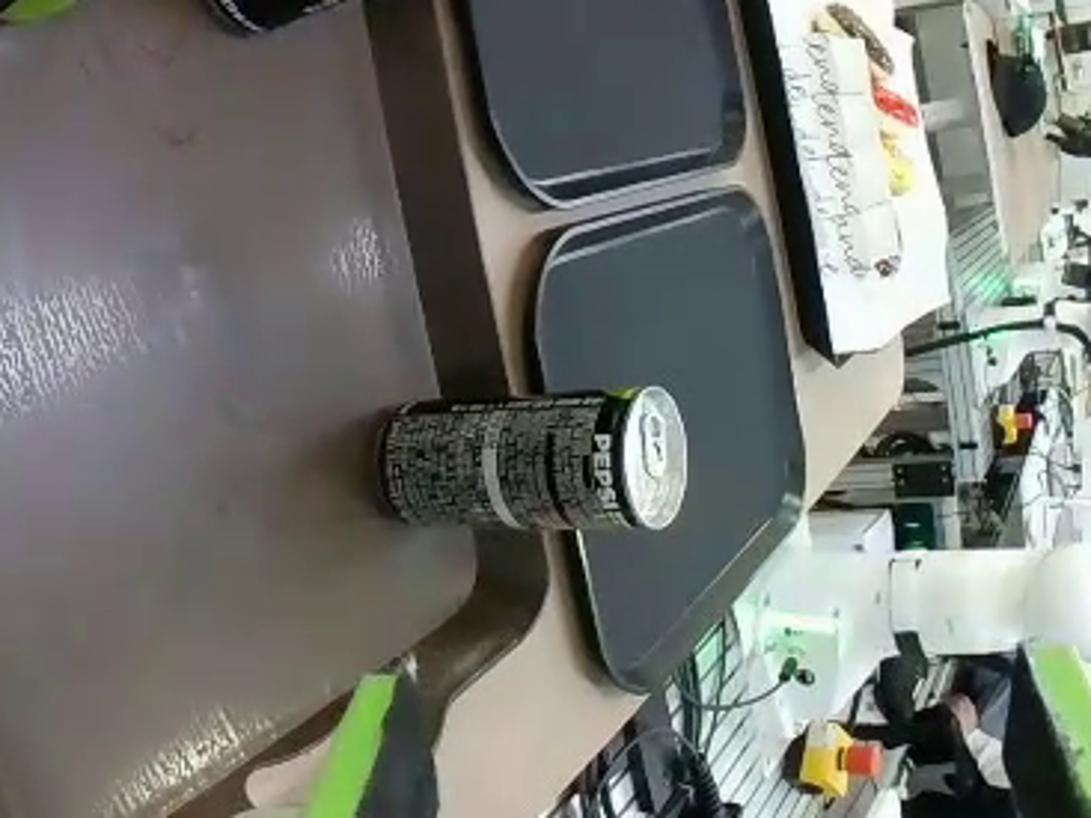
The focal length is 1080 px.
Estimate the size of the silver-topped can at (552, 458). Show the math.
Real size ~ 12.1 cm
Opposite edges: (379, 458), (685, 458)
Apparent size = 685 - 379 = 306 px
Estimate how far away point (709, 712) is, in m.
1.000
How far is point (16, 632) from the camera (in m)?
0.277
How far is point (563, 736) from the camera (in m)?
0.529
